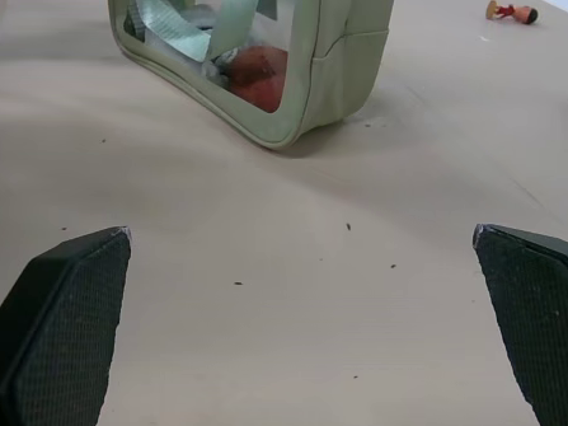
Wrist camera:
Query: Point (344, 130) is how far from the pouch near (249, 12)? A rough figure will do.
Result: 13 cm
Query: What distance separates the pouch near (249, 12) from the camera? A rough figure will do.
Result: 31 cm
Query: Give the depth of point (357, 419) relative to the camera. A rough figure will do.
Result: 22 cm
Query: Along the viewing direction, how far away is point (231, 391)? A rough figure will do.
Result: 22 cm
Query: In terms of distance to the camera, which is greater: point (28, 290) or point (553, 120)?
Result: point (553, 120)
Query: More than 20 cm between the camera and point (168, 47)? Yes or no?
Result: yes
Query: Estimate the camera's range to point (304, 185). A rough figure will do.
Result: 34 cm
